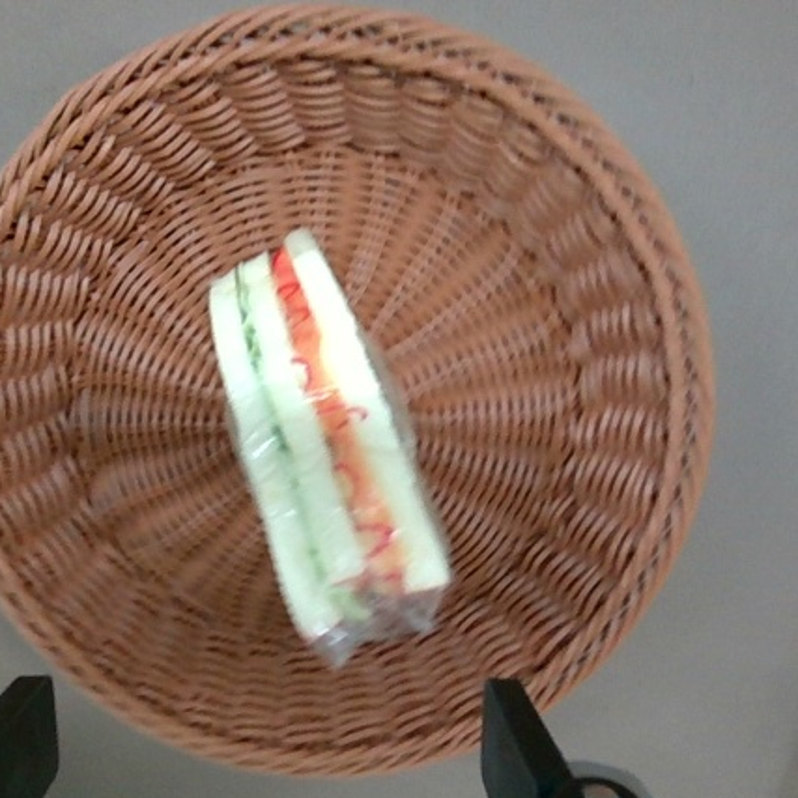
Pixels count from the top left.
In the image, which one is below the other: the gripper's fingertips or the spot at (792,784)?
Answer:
The spot at (792,784) appears below the gripper's fingertips in the image.
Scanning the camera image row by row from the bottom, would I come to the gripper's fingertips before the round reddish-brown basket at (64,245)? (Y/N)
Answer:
Y.
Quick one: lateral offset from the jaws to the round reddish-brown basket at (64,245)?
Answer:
Just about 3.5 in to the left.
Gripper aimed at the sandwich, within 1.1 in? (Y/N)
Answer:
N
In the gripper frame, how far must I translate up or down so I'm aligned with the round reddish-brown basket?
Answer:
4.5 in up.
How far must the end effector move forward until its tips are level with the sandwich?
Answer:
2.7 in along the approach axis.
